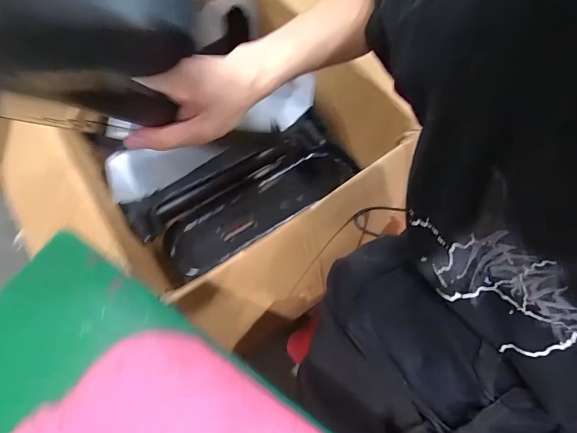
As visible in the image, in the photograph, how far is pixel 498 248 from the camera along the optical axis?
0.30 m

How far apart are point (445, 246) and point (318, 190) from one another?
1.977ft

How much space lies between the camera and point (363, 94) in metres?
0.85

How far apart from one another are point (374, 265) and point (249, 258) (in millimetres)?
183

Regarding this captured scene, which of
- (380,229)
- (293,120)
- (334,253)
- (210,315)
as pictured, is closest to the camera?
(210,315)

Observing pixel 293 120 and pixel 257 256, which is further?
pixel 293 120

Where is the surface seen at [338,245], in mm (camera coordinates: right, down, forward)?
(88, 51, 631)

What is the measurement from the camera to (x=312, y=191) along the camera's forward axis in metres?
0.91

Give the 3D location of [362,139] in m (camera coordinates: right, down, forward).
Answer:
(0.187, -0.197, 0.923)

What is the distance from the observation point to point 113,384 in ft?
0.74

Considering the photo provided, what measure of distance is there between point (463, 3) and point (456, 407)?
1.301ft

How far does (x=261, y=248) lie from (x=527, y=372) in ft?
1.10

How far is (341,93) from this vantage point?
837mm

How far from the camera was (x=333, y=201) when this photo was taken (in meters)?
0.57

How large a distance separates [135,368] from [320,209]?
0.38 metres

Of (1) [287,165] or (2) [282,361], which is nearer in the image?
(1) [287,165]

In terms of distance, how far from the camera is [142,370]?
0.759 feet

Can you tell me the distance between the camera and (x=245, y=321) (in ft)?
1.87

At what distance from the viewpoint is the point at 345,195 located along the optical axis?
0.58 m

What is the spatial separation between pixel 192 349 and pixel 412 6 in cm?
31.7

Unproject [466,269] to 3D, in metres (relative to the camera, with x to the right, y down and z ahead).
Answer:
(0.157, 0.048, 0.327)

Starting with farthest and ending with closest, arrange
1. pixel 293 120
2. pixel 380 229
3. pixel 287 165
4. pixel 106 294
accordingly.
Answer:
pixel 287 165 → pixel 293 120 → pixel 380 229 → pixel 106 294
